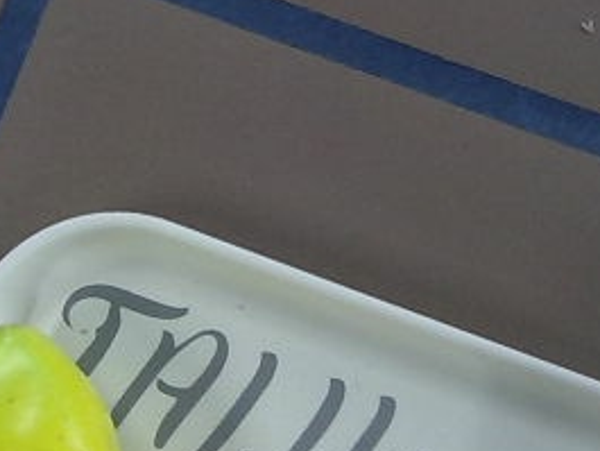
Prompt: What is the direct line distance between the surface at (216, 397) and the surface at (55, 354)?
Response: Just about 3.9 centimetres.

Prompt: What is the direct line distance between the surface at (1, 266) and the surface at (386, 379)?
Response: Just about 8.9 centimetres.

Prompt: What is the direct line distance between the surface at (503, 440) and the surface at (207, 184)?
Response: Just about 8.9 centimetres.

